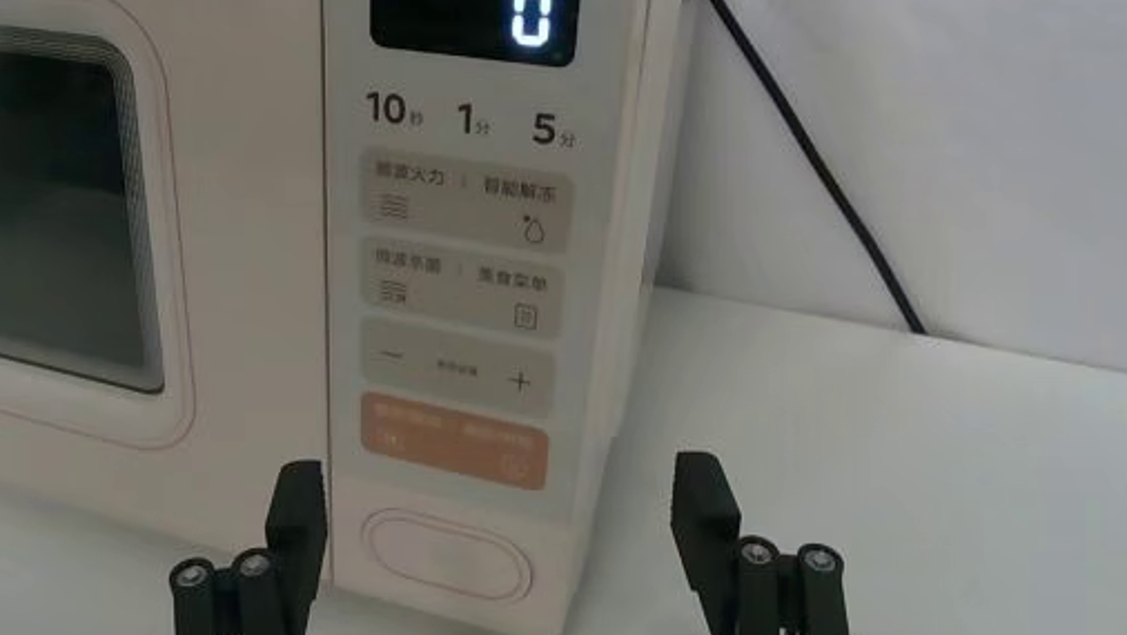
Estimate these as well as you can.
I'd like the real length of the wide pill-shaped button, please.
5.7 cm or so.
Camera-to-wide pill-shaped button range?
That's 28.3 cm.
